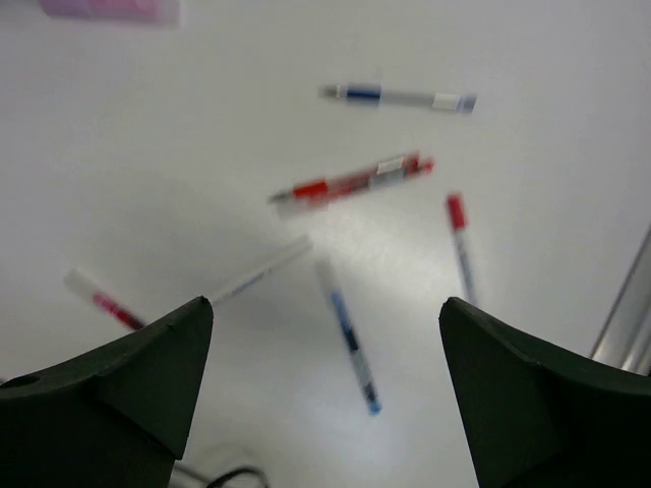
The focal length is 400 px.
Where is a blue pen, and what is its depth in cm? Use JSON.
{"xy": [399, 99], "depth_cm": 35.8}
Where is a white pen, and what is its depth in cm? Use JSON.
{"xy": [259, 270], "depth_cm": 35.4}
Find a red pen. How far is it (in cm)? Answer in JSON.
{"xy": [351, 182], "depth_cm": 35.4}
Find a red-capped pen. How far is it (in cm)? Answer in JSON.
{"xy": [460, 239], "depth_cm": 35.7}
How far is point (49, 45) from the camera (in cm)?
35.2
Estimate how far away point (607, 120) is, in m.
0.36
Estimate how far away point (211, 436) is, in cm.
35.2
